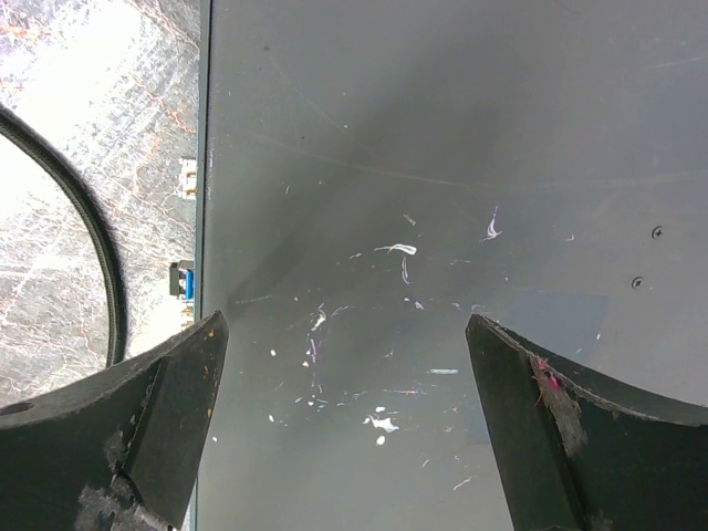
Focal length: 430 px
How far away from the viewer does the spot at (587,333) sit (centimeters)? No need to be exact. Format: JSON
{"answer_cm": 20}
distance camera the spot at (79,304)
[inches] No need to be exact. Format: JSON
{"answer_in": 8}
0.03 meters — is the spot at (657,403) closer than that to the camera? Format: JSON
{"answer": false}
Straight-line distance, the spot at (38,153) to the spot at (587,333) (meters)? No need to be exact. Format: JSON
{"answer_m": 0.24}
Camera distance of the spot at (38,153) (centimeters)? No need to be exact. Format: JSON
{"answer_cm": 17}
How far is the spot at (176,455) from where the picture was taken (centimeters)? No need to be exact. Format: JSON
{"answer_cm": 11}
